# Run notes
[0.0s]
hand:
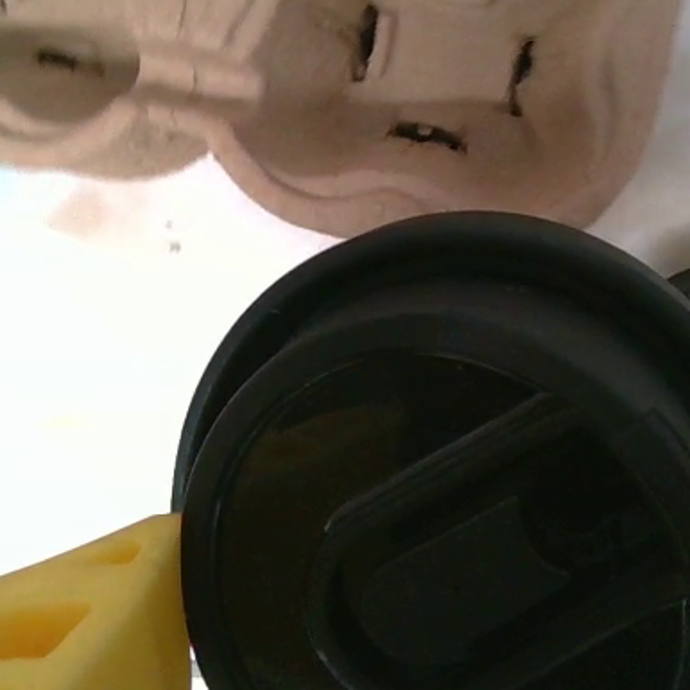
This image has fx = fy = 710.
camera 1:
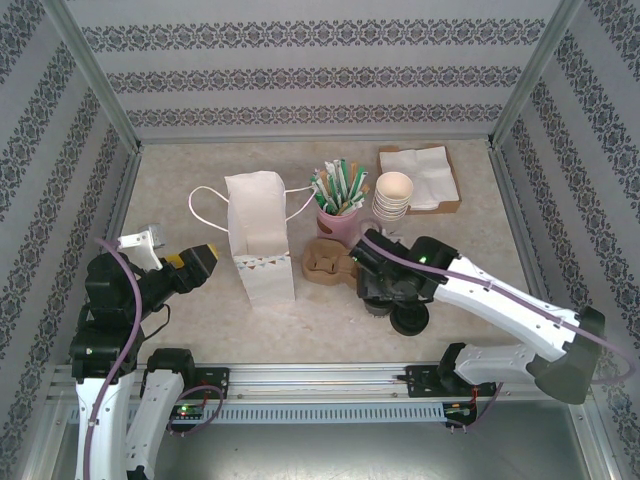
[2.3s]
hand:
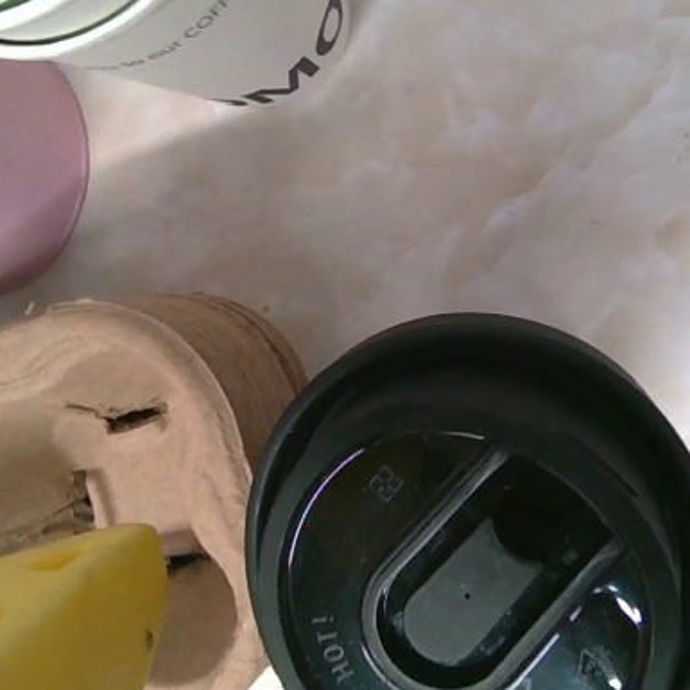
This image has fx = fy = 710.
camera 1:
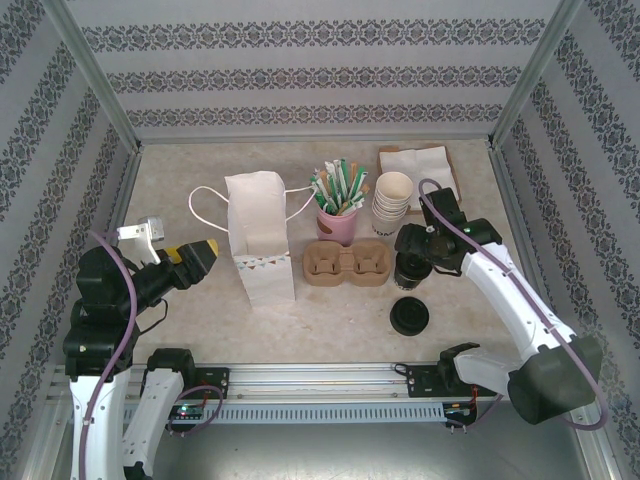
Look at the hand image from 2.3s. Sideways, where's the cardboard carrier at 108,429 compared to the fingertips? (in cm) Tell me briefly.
10.1 cm to the left, more or less.
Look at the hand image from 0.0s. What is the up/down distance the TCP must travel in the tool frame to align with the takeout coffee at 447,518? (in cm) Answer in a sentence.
It's 1.3 cm up.
